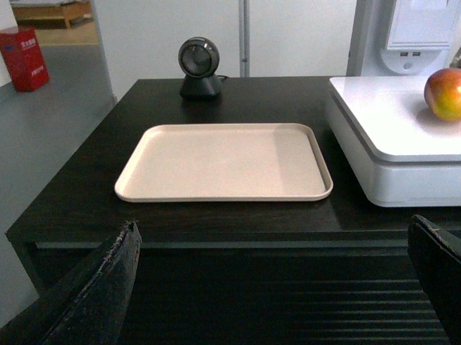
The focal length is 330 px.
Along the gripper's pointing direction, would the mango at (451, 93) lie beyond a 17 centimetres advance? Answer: Yes
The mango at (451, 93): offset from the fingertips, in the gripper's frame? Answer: Right by 25.5 centimetres, down by 7.4 centimetres and forward by 31.9 centimetres
